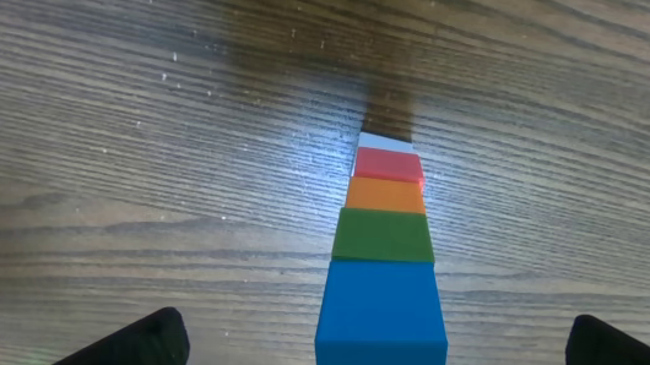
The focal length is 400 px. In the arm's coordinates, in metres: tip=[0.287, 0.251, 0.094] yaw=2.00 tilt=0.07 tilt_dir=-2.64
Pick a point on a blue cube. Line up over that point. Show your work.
Blue cube: pixel (382, 332)
Going straight down, the gripper lands at: (376, 330)
Offset right in the image ≈ 0.002 m
Offset up in the image ≈ 0.008 m
Image right, in the arm's axes = (cos(yaw), sin(yaw)) = (cos(2.00), sin(2.00)) = (-0.416, 0.909)
Image up, in the arm's axes = (-sin(yaw), cos(yaw)) = (-0.909, -0.416)
Move = offset right · image right + offset up · image up = 0.002 · (-0.416, 0.909) + 0.008 · (-0.909, -0.416) = (-0.008, -0.002) m
New position = tip + move = (0.287, 0.251) + (-0.008, -0.002) = (0.279, 0.249) m
Distance to move = √((-0.008)² + (-0.002)²) = 0.008 m
Lined up before the move (within 0.02 m)? 0.008 < 0.02, so yes
